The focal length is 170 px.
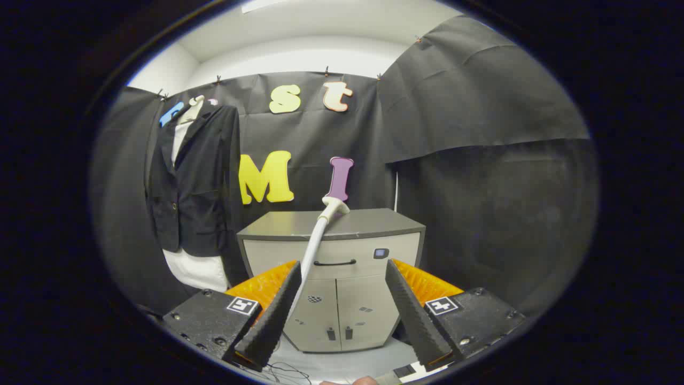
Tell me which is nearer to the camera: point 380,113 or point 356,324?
point 356,324

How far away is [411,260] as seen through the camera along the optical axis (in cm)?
47.4

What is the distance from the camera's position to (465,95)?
1.159 ft

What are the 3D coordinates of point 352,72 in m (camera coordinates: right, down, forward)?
(0.039, -1.015, 0.919)

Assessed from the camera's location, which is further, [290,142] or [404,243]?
[290,142]

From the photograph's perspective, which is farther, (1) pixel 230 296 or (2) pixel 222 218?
(2) pixel 222 218

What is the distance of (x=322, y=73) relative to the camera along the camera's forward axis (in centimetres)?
88.9

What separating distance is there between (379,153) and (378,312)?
0.952m

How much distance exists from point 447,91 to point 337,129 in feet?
2.278

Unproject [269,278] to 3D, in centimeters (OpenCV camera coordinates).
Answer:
(-5.8, 7.1, 10.5)

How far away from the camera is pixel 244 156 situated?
82.3 centimetres

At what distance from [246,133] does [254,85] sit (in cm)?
43.4

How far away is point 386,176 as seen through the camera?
100.5 centimetres

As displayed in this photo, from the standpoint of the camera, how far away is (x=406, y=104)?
689 millimetres

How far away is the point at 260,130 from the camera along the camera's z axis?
2.763ft

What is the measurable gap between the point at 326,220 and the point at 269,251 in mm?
190

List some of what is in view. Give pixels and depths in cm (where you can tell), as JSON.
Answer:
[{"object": "white garment", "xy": [197, 270]}, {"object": "white hose", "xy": [311, 251], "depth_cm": 39.6}, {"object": "black booth wall", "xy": [481, 160], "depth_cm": 41.7}, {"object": "dark curved handle", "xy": [334, 262], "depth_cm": 44.7}, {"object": "pale floor", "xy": [342, 363]}, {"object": "dark jacket", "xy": [192, 187]}]

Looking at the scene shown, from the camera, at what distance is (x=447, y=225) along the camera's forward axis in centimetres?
60.1
